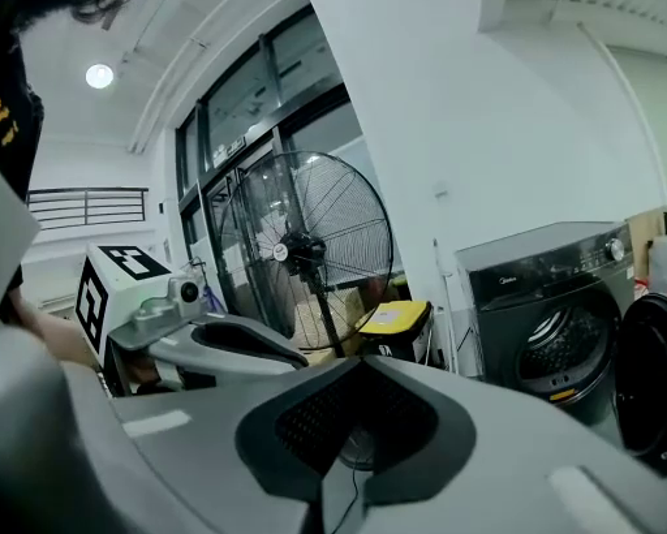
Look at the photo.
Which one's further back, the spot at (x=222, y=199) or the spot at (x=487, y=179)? The spot at (x=222, y=199) is the farther one.
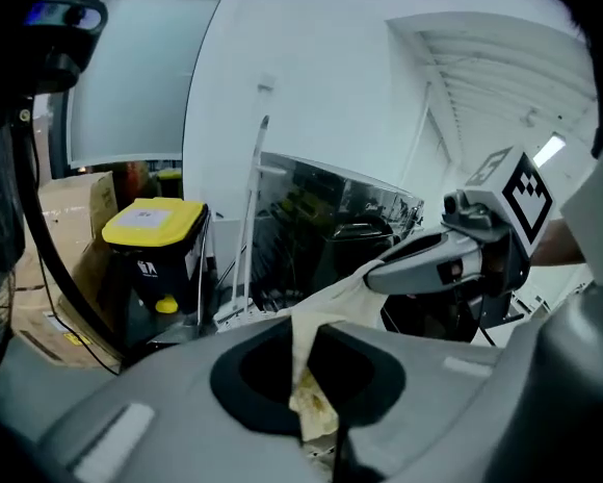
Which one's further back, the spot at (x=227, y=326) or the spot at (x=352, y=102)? The spot at (x=352, y=102) is the farther one.
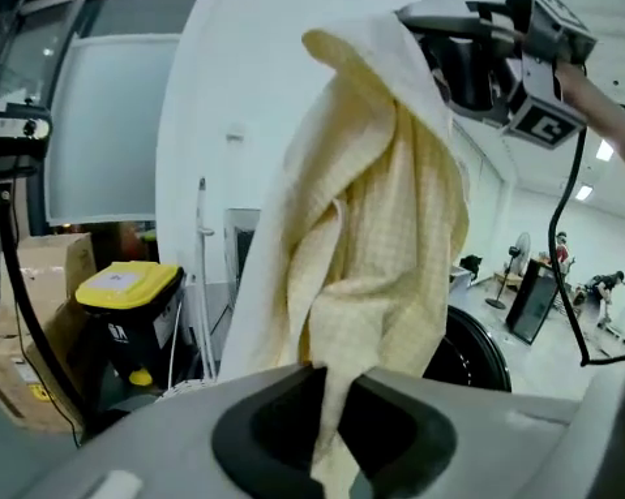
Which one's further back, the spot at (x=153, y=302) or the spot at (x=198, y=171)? The spot at (x=198, y=171) is the farther one.
